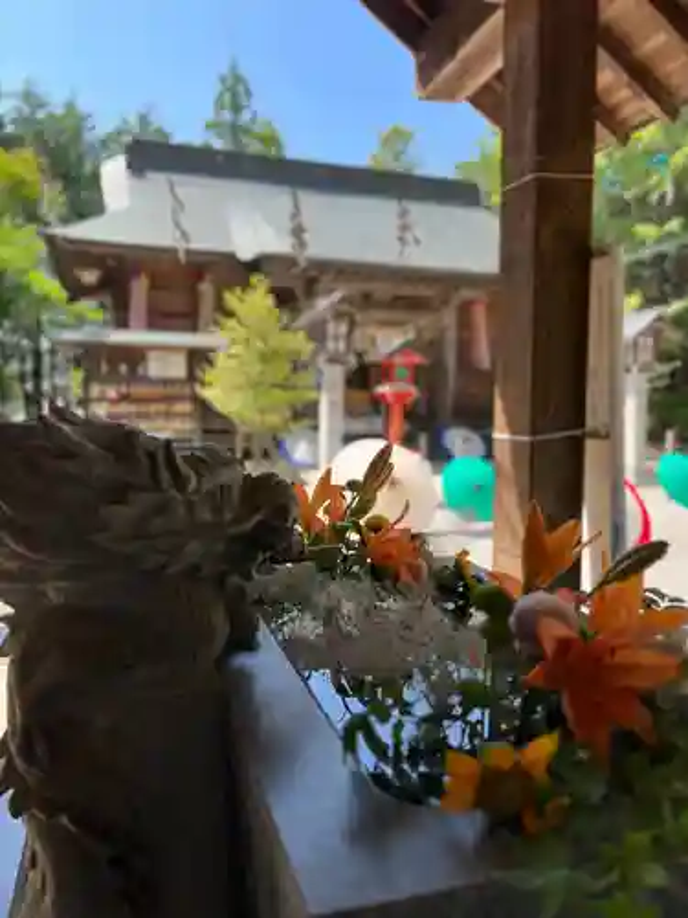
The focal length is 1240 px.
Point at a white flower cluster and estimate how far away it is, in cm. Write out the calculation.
Position in the image: (360, 625)
Opposite edges: (255, 595), (483, 654)
Size in the image = sqrt((483 - 255)^2 + (654 - 595)^2) = 236 px
Actual size: about 38.0 cm
Distance = focal length * actual size / size in the image = 1240 * 38.0 / 236 = 199.7 cm
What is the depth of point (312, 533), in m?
2.13
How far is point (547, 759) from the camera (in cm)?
181.9
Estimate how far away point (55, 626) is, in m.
1.87
